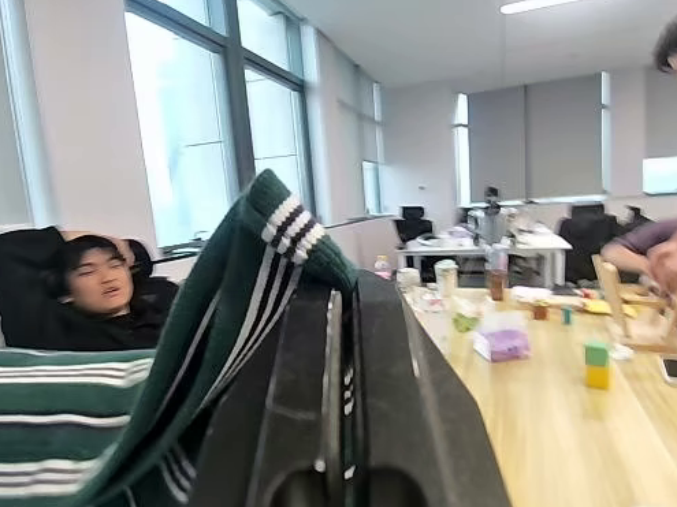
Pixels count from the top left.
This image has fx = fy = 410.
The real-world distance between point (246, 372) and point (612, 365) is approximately 1058 mm.
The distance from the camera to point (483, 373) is 888 mm.
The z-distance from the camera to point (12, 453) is 104 mm.
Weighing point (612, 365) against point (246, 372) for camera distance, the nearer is point (246, 372).
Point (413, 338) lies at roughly 69 mm from the camera.
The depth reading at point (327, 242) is 84 mm.
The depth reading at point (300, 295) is 78 mm.
